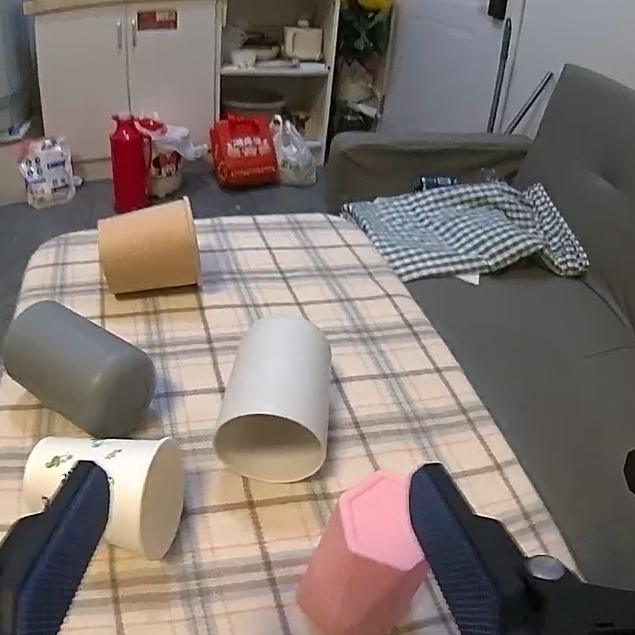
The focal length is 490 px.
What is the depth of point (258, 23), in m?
1.808
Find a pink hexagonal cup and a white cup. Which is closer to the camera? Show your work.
Pink hexagonal cup: at (367, 568), depth ≈ 19.1 cm
White cup: at (296, 368), depth ≈ 31.2 cm
Depths: 19.1 < 31.2
Closer: pink hexagonal cup
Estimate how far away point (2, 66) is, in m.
1.415
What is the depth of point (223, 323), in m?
0.445
